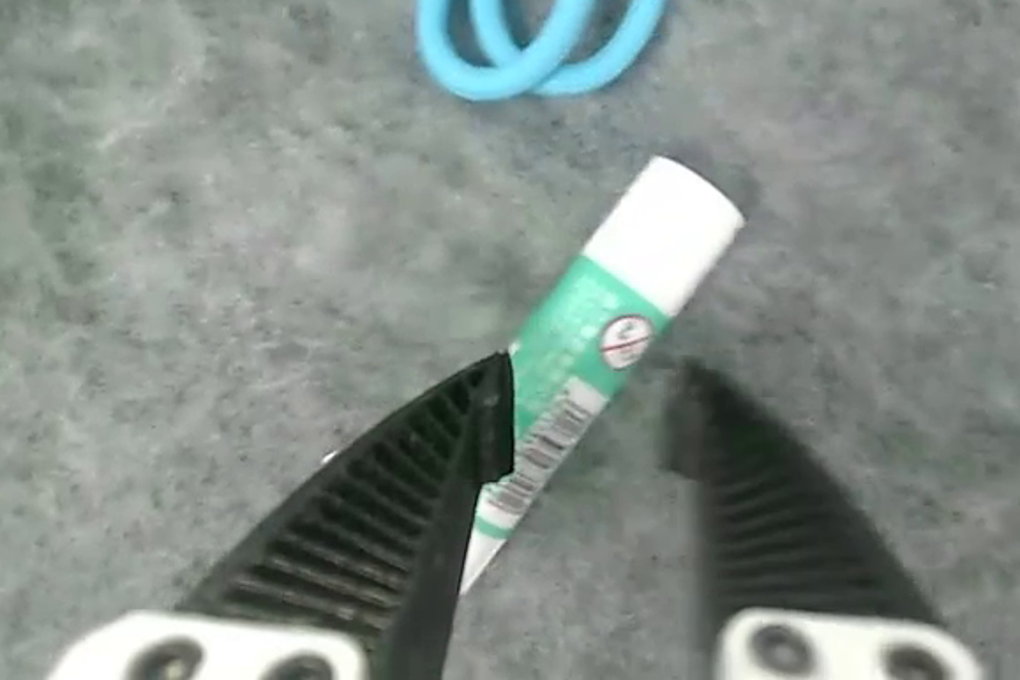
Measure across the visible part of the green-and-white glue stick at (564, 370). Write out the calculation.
Physical span: about 1.9 cm
Endpoints: (519, 336), (608, 403)
Span in the image = sqrt((608 - 519)^2 + (403 - 336)^2) = 111 px
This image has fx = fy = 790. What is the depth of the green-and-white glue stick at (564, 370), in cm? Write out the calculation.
Distance from the camera = focal length * physical span / span in the image = 790 * 1.9 / 111 = 13.5 cm
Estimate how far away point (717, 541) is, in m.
0.09
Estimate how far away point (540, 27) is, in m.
0.15
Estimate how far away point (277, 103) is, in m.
0.14
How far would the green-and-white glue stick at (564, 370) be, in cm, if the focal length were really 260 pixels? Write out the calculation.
Distance from the camera = focal length * physical span / span in the image = 260 * 1.9 / 111 = 4.5 cm
